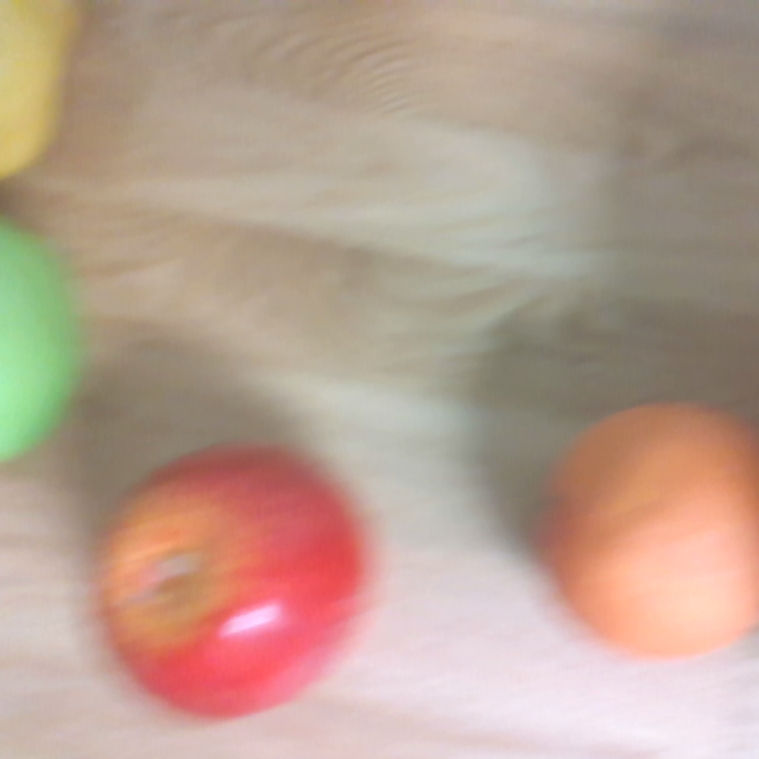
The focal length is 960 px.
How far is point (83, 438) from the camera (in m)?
0.331
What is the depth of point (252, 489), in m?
0.273
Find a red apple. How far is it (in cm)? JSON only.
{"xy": [230, 576], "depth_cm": 26.1}
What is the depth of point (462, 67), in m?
0.365
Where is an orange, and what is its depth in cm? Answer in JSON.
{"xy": [669, 528], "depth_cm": 26.9}
